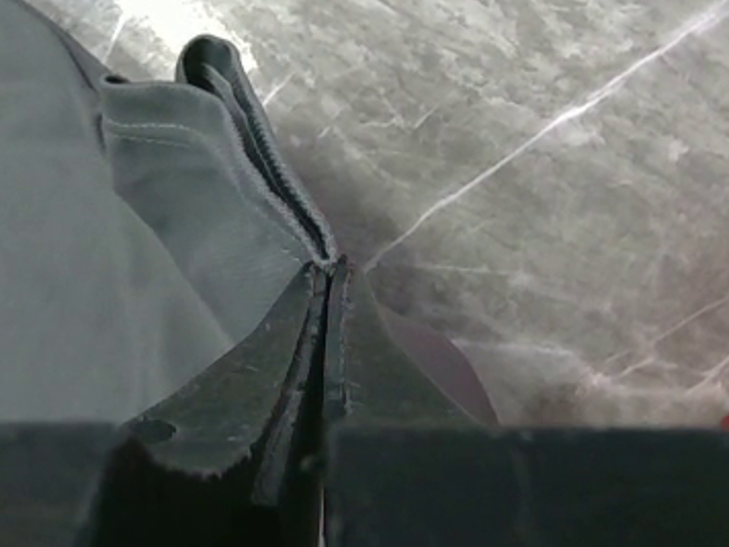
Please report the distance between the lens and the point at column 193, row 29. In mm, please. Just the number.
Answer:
302
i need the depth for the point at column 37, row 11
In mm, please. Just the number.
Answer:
299
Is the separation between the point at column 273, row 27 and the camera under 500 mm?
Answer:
Yes.
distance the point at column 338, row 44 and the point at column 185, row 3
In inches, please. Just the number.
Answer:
2.4
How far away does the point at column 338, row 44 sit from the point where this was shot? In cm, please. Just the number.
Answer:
30.4
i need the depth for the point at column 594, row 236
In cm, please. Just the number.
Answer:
31.7
